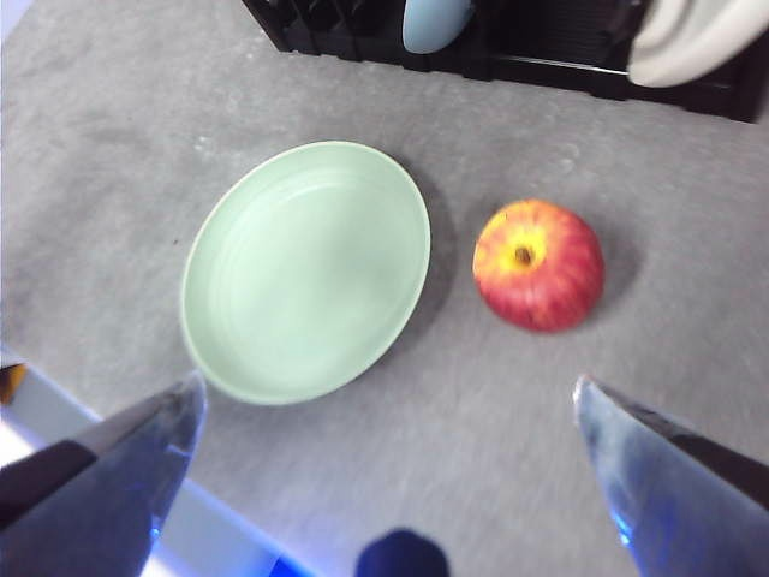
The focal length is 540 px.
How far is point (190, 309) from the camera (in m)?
0.419
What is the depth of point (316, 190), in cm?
43.7
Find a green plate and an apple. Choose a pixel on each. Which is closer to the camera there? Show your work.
Green plate: pixel (305, 273), depth ≈ 41.1 cm
Apple: pixel (537, 261), depth ≈ 28.5 cm
Compare the depths: 28.5 < 41.1
Closer: apple
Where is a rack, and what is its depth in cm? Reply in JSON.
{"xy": [570, 45], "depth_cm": 39.2}
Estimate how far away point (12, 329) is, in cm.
50.6
